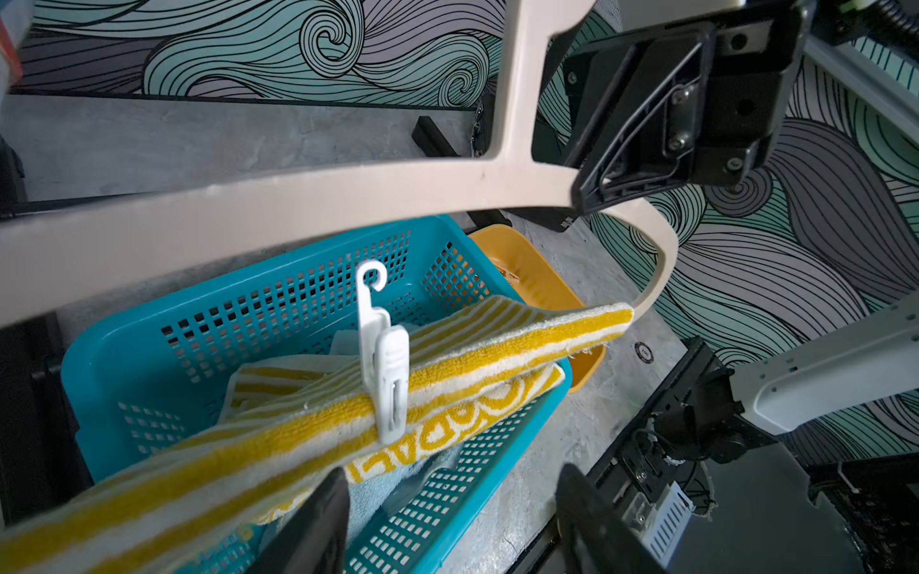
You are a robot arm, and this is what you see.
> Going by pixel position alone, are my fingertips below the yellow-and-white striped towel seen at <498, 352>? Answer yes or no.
yes
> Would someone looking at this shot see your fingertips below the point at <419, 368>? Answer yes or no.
yes
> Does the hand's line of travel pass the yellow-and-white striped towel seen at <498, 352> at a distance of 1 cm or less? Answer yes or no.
no
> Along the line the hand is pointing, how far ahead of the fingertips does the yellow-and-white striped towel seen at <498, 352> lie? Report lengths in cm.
approximately 6.8 cm
